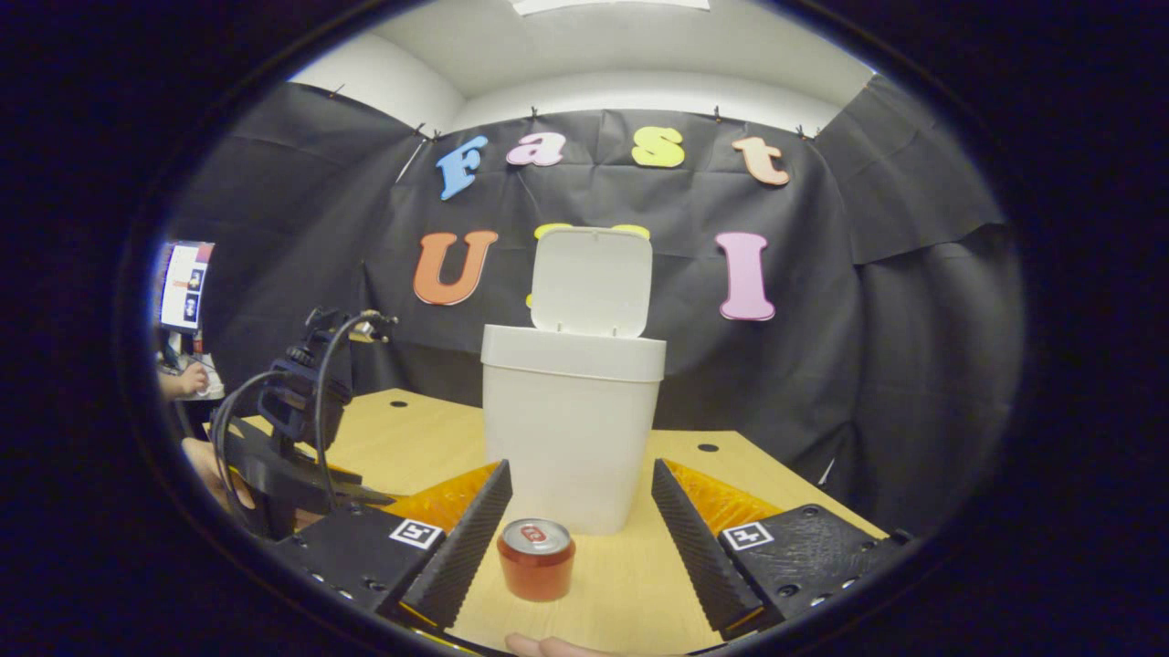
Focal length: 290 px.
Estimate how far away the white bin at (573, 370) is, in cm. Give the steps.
True size ~ 18.2 cm
Edge pixels: (484, 369), (658, 388)
Size in the image = sqrt((658 - 484)**2 + (388 - 369)**2) = 175 px
Distance from the camera = focal length * true size / size in the image = 290 * 18.2 / 175 = 30.2 cm
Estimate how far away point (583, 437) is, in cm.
28.8
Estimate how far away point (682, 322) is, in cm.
77.4
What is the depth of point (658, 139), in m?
0.81
